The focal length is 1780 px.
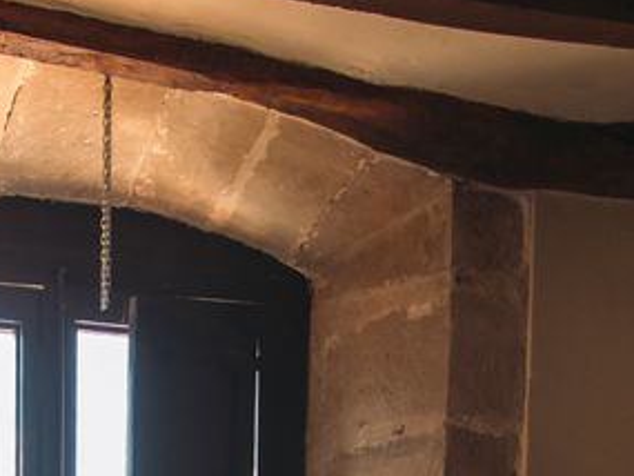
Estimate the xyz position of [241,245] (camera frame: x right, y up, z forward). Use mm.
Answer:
(-167, -17, 3948)

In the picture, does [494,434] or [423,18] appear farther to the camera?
[494,434]

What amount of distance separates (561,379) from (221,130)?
0.81 meters

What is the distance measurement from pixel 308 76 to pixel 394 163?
32 cm

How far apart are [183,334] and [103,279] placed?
0.25m

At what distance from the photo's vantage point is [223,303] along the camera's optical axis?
3.88m

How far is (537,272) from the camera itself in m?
3.47

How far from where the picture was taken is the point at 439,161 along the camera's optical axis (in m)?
3.36

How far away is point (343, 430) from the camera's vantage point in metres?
3.74

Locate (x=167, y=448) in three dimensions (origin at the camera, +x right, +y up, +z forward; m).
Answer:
(-0.32, -0.45, 3.79)

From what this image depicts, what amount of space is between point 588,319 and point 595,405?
0.55 ft

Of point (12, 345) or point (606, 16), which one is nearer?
point (606, 16)

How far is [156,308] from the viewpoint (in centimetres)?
379

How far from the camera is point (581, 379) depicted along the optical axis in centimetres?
347

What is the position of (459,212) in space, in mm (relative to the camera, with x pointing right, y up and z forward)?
(268, 48, 3411)

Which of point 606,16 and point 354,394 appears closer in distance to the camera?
point 606,16

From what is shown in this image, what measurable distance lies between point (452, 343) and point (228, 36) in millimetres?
734

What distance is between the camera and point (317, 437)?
3874 millimetres

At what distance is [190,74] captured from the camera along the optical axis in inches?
123

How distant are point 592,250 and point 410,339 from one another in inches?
15.5

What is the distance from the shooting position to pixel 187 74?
3120mm
